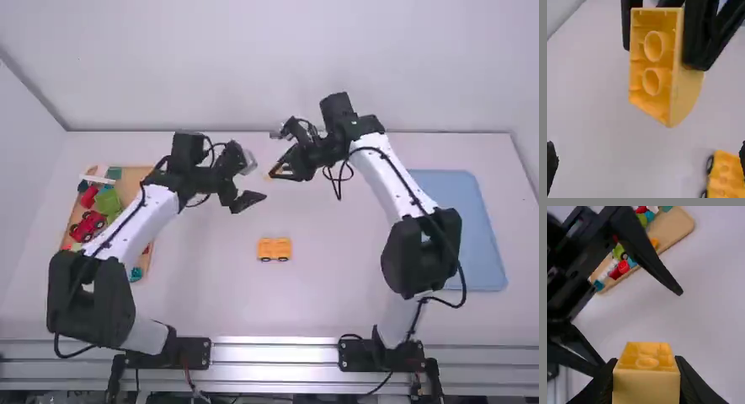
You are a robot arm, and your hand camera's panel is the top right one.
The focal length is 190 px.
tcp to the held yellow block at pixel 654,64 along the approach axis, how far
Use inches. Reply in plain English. Along the gripper's pointing direction, the held yellow block at pixel 654,64 lies ahead of the fingertips by 0.3 inches.
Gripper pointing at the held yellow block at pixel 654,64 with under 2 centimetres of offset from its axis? No
